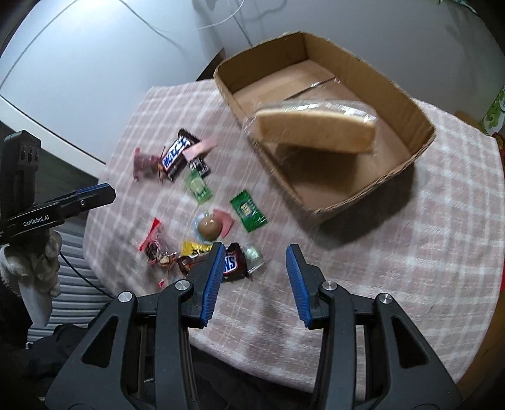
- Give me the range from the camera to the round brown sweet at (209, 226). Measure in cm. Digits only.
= 21.8
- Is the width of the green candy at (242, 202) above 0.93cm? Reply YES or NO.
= YES
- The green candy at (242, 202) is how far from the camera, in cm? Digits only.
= 22.6
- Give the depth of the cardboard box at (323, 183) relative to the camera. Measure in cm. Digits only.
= 20.0
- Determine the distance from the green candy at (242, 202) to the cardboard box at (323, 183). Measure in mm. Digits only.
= 94
